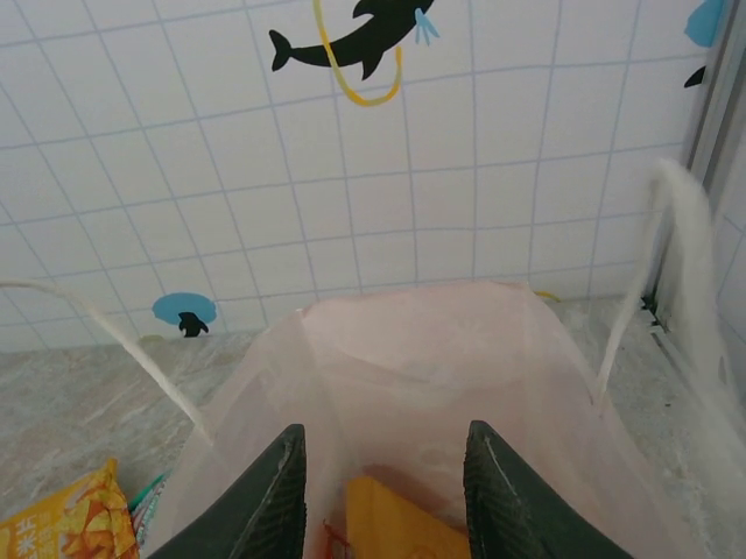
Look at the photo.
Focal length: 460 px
**Question:** Is the bag at x=408, y=349 less than 6cm away from the gripper tips or not?
**Answer:** Nope.

**Question:** Is the orange packet at x=396, y=522 inside 8cm of the manipulator's finger tips?
**Answer:** Nope.

